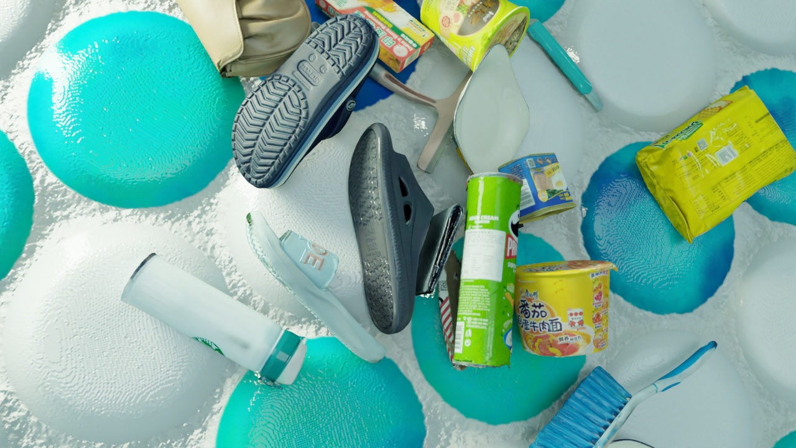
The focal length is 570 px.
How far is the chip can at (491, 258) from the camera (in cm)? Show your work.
Opposite edges: (493, 172), (481, 366)
Physical size parallel to the image plane ≈ 24.1 cm
Size in the image = √((493 − 481)² + (366 − 172)²) = 194 px
Distance from the camera = focal length × physical size / size in the image = 570 × 24.1 / 194 = 70.8 cm
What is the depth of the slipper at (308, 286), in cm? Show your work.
Opposite edges: (246, 214), (385, 350)
Physical size parallel to the image plane ≈ 24.2 cm
Size in the image = √((385 − 246)² + (350 − 214)²) = 194 px
Distance from the camera = focal length × physical size / size in the image = 570 × 24.2 / 194 = 71.1 cm
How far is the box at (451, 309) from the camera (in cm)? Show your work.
Opposite edges: (451, 249), (481, 368)
Physical size parallel to the image plane ≈ 16.2 cm
Size in the image = √((481 − 451)² + (368 − 249)²) = 123 px
Distance from the camera = focal length × physical size / size in the image = 570 × 16.2 / 123 = 75.1 cm
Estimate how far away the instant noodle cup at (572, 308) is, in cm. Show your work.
Opposite edges: (514, 308), (608, 308)
Physical size parallel to the image plane ≈ 12.4 cm
Size in the image = 608 − 514 = 94 px
Distance from the camera = focal length × physical size / size in the image = 570 × 12.4 / 94 = 75.2 cm
